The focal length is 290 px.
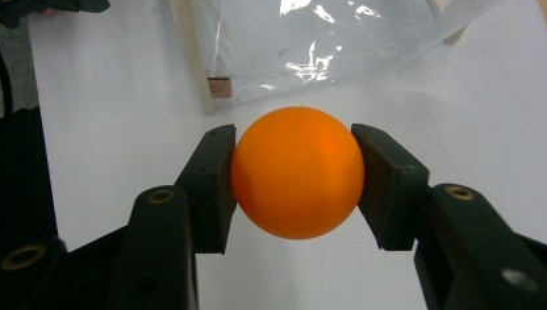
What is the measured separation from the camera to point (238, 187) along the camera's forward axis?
0.09 meters

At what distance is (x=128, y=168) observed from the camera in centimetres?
27.1

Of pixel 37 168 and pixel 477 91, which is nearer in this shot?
pixel 477 91

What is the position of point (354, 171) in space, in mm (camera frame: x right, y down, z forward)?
(25, 5, 88)

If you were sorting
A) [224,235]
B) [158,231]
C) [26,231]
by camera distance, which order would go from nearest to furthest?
[158,231] → [224,235] → [26,231]

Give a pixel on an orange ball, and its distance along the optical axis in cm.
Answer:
[297, 172], 8.3 cm

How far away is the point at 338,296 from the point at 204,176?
22.6cm

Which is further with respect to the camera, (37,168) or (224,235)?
(37,168)

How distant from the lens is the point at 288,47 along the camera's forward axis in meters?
0.28

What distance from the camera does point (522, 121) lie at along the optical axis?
0.853ft

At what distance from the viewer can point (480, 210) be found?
65 mm

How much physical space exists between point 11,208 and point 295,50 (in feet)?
1.36

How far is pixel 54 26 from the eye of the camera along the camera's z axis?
0.29 metres

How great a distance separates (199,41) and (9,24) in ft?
0.48

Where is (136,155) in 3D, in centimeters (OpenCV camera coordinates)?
(-13.1, 0.1, 27.2)

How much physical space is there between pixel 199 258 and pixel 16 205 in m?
0.30

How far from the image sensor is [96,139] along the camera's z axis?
0.902 ft

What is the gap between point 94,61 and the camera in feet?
0.93
